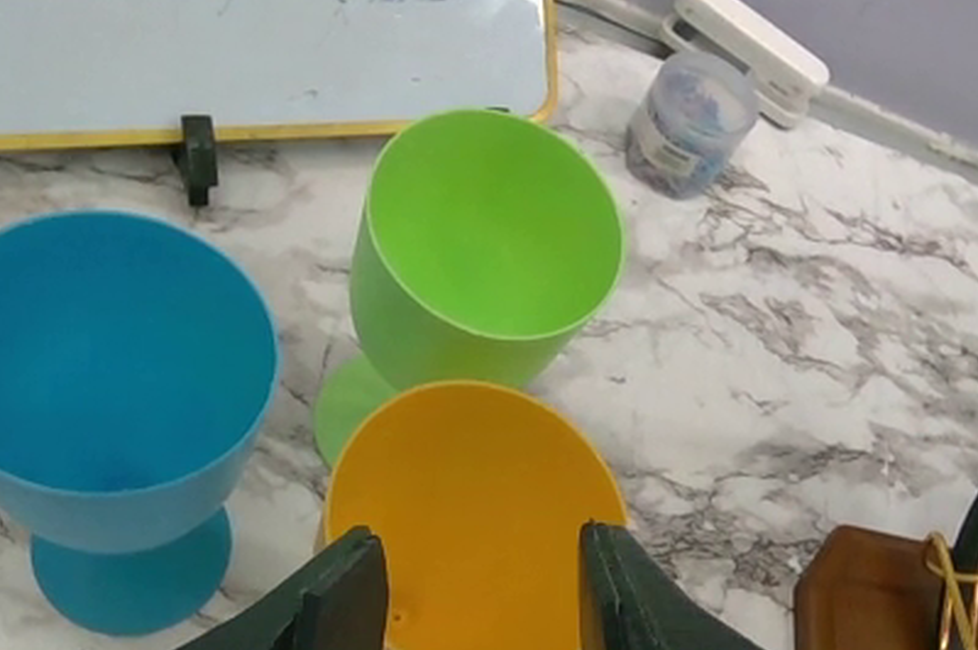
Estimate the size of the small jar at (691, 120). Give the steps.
Real span ≈ 7.5 cm
Edges: (648, 185), (728, 65)
Apparent span = √((728 - 648)² + (185 - 65)²) = 144 px
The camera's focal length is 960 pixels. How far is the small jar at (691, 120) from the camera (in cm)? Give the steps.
Depth = focal length · real span / apparent span = 960 · 7.5 / 144 = 50.0 cm
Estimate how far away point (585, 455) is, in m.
0.27
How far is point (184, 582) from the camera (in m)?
0.38
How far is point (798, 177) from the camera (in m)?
0.58
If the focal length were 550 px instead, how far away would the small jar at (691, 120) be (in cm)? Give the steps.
Depth = focal length · real span / apparent span = 550 · 7.5 / 144 = 28.6 cm
